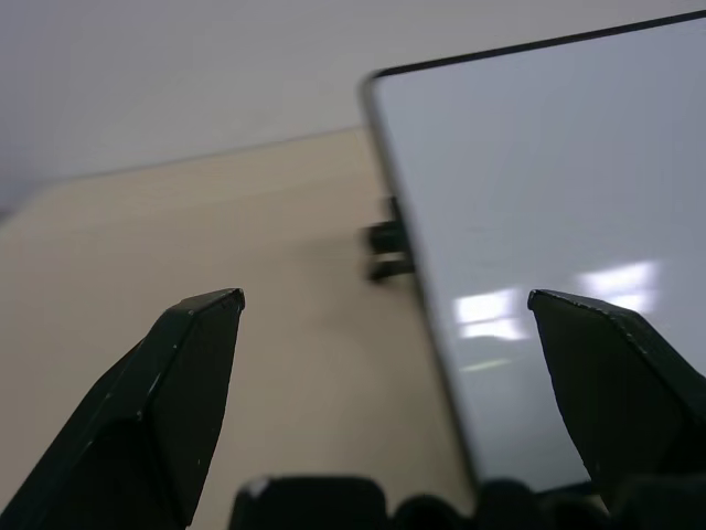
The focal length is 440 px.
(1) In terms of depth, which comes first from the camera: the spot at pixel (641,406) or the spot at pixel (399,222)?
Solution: spot at pixel (641,406)
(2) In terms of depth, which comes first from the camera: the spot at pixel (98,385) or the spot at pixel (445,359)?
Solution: spot at pixel (98,385)
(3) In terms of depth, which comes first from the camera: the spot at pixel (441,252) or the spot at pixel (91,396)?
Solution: spot at pixel (91,396)
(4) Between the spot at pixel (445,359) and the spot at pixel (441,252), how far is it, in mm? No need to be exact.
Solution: 41
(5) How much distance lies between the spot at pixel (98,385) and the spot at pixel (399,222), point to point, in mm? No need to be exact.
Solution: 128
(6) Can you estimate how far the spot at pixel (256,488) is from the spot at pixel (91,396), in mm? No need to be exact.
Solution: 29
